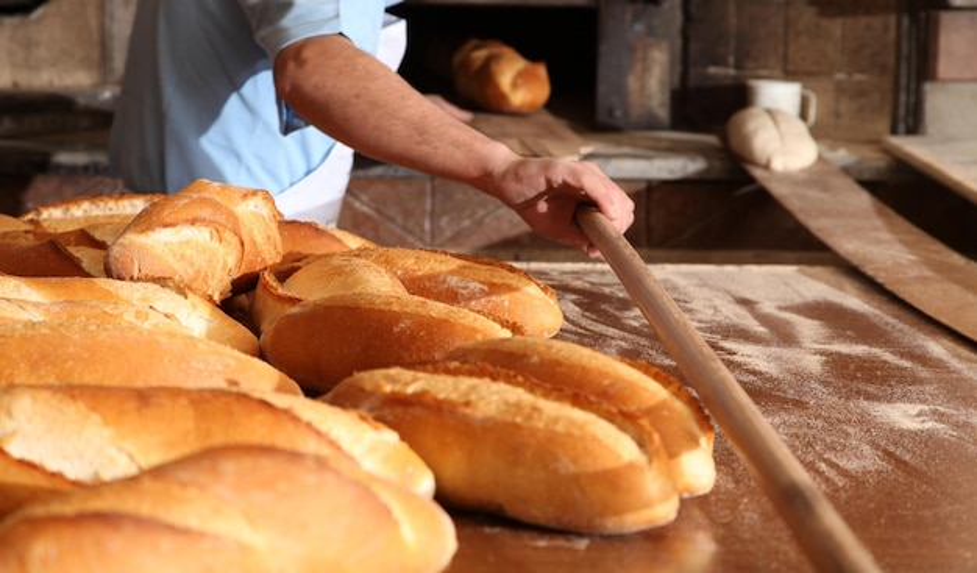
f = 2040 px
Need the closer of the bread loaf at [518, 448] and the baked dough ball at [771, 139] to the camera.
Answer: bread loaf
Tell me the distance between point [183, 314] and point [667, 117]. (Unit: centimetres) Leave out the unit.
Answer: 197.4
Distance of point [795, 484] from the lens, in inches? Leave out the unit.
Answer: 57.7
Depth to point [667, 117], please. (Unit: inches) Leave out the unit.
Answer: 144.2
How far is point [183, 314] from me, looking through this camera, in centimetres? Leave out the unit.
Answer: 180.8
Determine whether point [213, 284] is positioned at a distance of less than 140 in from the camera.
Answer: yes
